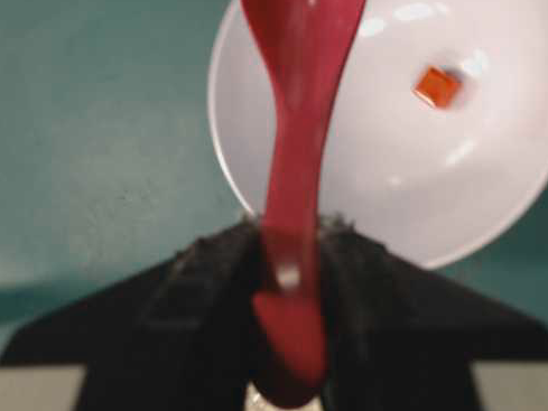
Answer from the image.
The nearer to the camera, of point [7, 103] and point [395, 110], is point [395, 110].
Point [281, 57] lies at roughly 6.4 inches from the camera.
The distance between the lens and point [44, 119] is 17.5 inches.
For point [351, 164] versus point [40, 177], closer to the camera is point [351, 164].
Point [512, 86] lies at roughly 11.8 inches from the camera.
As the crow flies, point [395, 110] to point [40, 177] is 9.1 inches.
